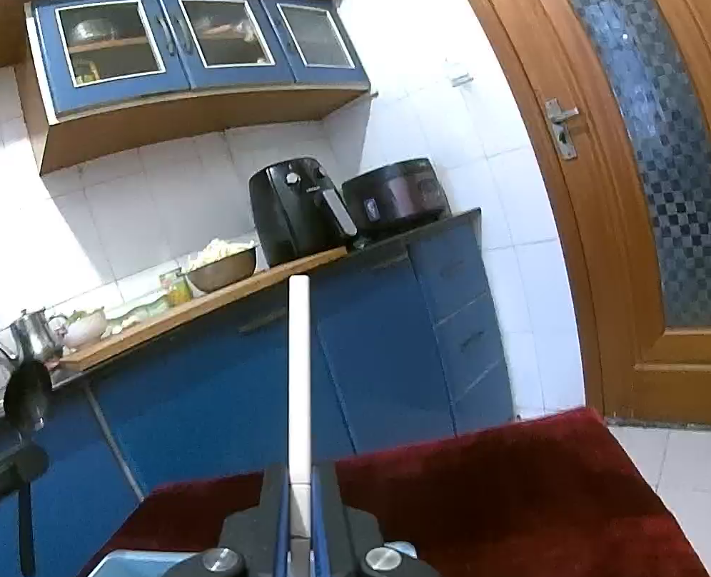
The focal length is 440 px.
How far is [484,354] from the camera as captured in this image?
1392 mm

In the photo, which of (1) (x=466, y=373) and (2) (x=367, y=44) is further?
(2) (x=367, y=44)

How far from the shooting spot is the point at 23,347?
0.817 metres

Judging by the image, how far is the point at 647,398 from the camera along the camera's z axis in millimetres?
1151

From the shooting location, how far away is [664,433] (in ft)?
3.561

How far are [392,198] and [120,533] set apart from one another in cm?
114.8

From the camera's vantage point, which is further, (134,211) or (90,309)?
(134,211)

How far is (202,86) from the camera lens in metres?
1.014

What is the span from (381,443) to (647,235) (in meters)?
0.961

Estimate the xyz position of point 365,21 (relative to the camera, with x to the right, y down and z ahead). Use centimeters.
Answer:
(7.0, -99.9, 141.5)

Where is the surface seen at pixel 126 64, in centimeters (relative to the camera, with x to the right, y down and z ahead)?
(-53.0, -58.6, 88.0)

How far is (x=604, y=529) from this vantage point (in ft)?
0.779

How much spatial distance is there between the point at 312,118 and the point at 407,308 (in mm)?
934

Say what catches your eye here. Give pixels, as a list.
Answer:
- white chopstick (298,369)

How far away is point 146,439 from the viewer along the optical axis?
0.632m

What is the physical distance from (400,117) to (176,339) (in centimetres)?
115.5

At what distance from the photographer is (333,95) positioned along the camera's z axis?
4.738 ft

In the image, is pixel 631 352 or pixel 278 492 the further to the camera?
pixel 631 352
